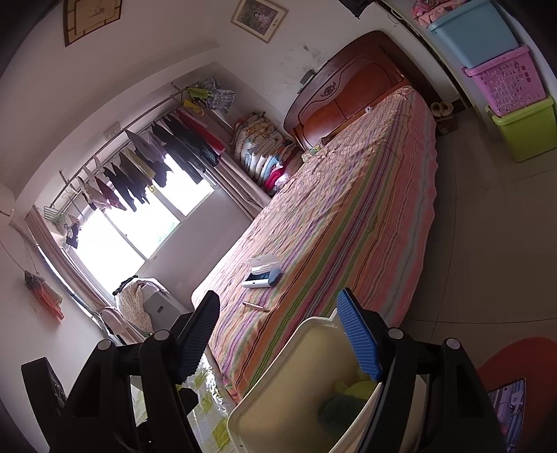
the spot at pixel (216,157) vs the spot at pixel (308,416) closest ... the spot at pixel (308,416)
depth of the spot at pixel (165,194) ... 2.74 m
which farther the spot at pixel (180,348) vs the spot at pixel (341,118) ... the spot at pixel (341,118)
